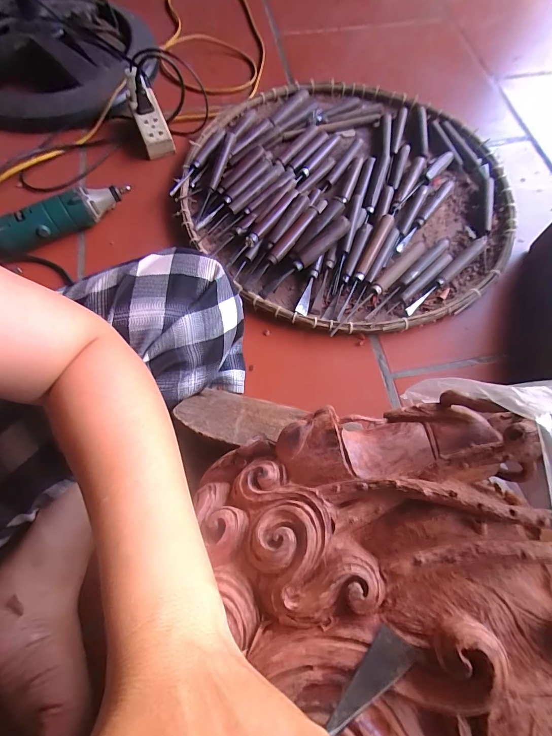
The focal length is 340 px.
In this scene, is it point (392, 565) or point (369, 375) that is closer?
point (392, 565)

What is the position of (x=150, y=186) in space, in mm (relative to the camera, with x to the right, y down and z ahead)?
(-204, -295, 555)

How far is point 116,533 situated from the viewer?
168 millimetres

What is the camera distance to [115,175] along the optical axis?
23.11 inches

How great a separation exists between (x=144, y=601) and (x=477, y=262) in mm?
566

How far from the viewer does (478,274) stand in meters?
0.504

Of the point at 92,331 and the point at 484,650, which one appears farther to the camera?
the point at 92,331

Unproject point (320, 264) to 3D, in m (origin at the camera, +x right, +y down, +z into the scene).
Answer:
(0.065, -0.151, 0.498)

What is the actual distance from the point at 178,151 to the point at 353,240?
35.3 cm

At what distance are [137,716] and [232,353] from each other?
0.371m

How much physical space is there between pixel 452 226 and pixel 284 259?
0.284m

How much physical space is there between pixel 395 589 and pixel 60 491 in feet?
0.994

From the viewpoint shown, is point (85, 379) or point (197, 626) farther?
point (85, 379)

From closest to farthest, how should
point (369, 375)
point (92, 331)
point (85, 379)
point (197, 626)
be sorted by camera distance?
point (197, 626), point (85, 379), point (92, 331), point (369, 375)

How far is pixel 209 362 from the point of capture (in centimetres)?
36.0

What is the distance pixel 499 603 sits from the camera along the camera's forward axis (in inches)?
6.68

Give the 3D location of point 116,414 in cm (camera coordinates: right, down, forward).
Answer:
(-9.9, 2.9, 21.2)

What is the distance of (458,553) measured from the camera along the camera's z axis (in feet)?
0.597

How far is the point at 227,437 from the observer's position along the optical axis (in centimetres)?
30.1

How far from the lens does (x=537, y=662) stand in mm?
155

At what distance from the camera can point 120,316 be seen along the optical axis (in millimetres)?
320

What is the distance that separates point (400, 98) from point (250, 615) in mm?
796

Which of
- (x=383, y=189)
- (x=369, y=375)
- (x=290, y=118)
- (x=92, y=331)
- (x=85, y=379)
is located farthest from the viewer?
(x=290, y=118)
